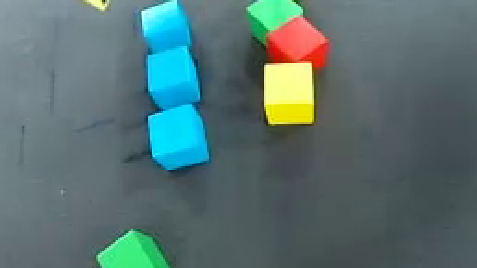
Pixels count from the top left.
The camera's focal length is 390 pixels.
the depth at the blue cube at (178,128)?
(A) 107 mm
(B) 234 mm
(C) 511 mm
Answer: (B) 234 mm
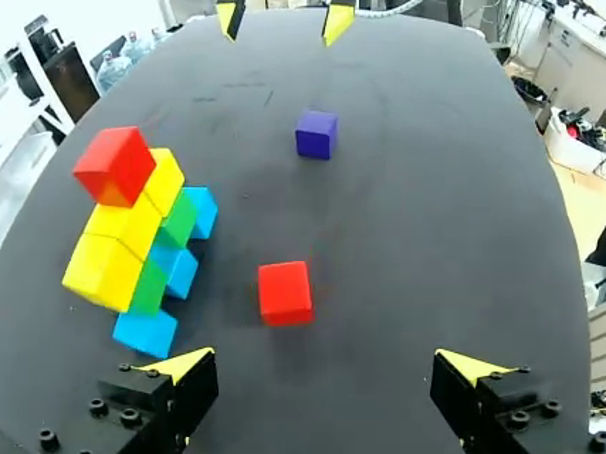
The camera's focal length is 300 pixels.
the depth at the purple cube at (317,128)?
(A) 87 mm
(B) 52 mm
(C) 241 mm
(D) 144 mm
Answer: (C) 241 mm
